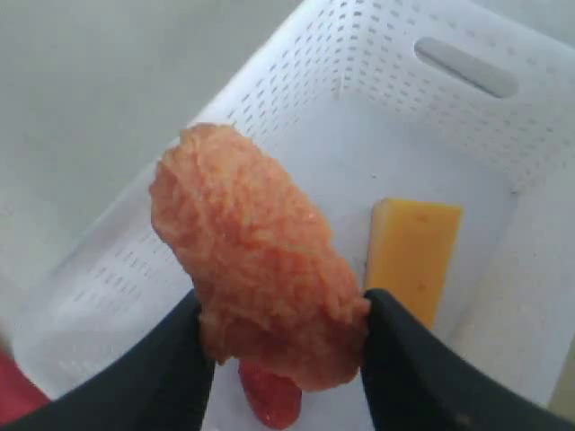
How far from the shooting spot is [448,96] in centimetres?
23.4

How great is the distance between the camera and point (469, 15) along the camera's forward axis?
7.74 inches

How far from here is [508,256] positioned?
0.711 feet

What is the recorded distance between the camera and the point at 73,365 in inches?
5.73

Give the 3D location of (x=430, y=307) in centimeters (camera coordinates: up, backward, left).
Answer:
(-5.0, -20.3, -6.6)

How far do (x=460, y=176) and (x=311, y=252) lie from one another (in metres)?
0.18

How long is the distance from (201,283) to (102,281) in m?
0.08

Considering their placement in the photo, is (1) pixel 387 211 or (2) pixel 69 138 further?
(2) pixel 69 138

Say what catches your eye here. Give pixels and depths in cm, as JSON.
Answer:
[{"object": "white lattice basket", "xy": [377, 81], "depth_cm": 25.2}]

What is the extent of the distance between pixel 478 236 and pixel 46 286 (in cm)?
20.4

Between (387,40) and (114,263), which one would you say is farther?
(387,40)

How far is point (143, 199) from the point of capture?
15.9 cm

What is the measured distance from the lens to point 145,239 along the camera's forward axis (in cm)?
17.5

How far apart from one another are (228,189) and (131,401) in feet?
0.16

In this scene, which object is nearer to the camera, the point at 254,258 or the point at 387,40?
the point at 254,258

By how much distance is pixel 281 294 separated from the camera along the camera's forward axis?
0.10 m

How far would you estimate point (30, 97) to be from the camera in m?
0.28

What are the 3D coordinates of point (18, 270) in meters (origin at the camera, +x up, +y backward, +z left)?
(-0.038, -0.234, 0.140)
